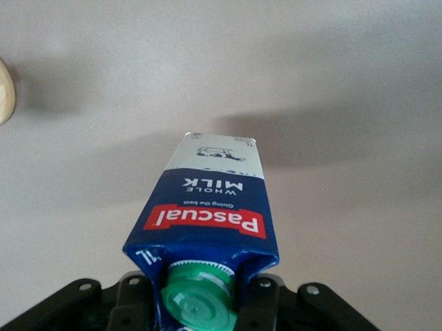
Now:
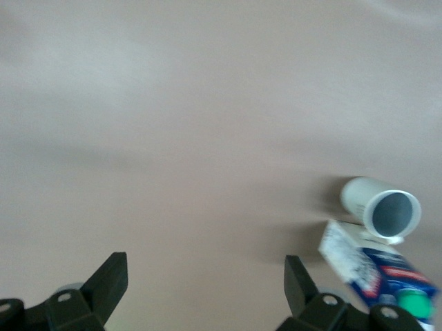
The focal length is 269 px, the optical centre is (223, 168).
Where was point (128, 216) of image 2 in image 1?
[312, 225]
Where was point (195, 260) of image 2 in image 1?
[402, 246]
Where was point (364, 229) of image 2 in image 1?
out of view
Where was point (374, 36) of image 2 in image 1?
out of view
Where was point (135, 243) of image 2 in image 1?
[326, 250]
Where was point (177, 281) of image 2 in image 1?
[384, 273]
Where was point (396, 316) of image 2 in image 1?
on the gripper
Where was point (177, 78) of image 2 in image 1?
[338, 34]
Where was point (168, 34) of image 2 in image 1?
out of view
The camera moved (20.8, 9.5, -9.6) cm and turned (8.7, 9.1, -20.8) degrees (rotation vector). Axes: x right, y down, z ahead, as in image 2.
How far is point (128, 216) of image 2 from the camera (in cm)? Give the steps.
In image 1: (312, 225)
Lens distortion: small
With the camera's turn undone = (312, 225) rotated by (-8.7, -9.1, 20.8) degrees = (237, 287)
Disparity in x = 237 - 128 = 109 px
Pixels from centre = 237 - 223 = 14 px
Depth = (focal length * move right - pixels from centre * move ahead) / disparity = (269 * 20.8 - 14 * (-9.6)) / 109 = (5595.2 - (-134.4)) / 109 = 5729.6 / 109 = 52.6 cm
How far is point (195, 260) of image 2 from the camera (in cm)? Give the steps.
In image 1: (402, 246)
Lens distortion: small
With the camera's turn undone = (402, 246) rotated by (-8.7, -9.1, 20.8) degrees = (312, 336)
Disparity in x = 312 - 195 = 117 px
Pixels from centre = 312 - 223 = 89 px
Depth = (focal length * move right - pixels from centre * move ahead) / disparity = (269 * 20.8 - 89 * (-9.6)) / 117 = (5595.2 - (-854.4)) / 117 = 6449.6 / 117 = 55.1 cm
